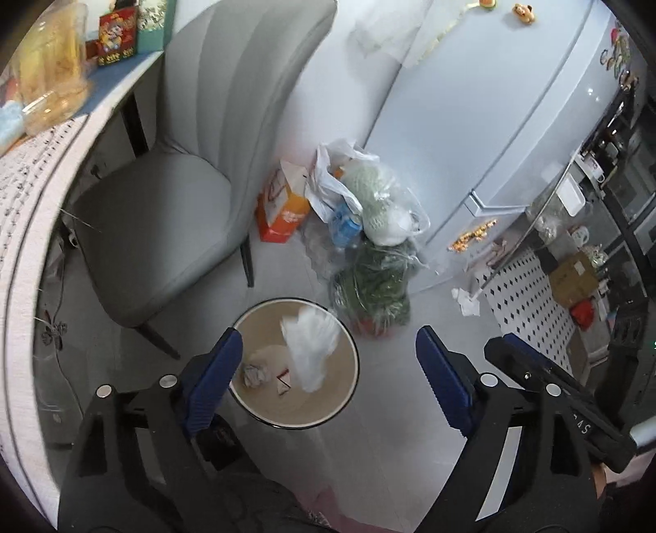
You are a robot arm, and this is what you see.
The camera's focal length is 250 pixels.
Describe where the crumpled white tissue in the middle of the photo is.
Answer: The crumpled white tissue is inside the round beige bin.
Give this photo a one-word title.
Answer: Kitchen
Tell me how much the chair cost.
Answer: Can't tell from the photo.
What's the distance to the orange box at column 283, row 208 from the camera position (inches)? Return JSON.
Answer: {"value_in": 33.6}
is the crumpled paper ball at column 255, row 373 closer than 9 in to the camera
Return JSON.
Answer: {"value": false}
